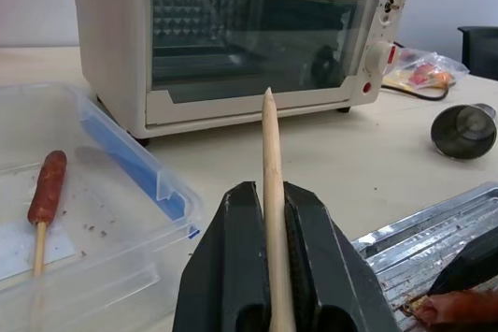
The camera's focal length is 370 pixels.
Compared with panning left, does panning the camera right carry more or less chance of the red-brown sausage blocking the middle of the view?
less
Using clock directions with 12 straight ahead, is the red-brown sausage nearer 9 o'clock or 3 o'clock for someone in front of the camera facing it?
3 o'clock
